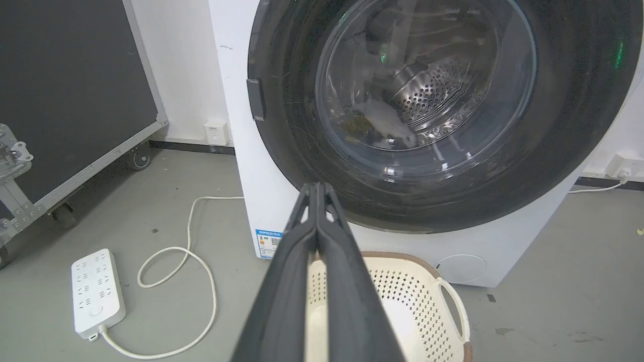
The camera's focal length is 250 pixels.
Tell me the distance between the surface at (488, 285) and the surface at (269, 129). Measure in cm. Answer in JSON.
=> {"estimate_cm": 63.4}
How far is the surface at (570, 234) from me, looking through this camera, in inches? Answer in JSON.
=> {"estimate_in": 29.9}
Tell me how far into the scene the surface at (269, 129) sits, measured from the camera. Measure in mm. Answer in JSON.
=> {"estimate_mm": 400}
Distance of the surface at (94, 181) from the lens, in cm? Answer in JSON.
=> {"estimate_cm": 100.4}
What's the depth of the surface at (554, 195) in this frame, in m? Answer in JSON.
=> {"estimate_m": 0.416}
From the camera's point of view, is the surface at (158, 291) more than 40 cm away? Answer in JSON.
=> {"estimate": true}
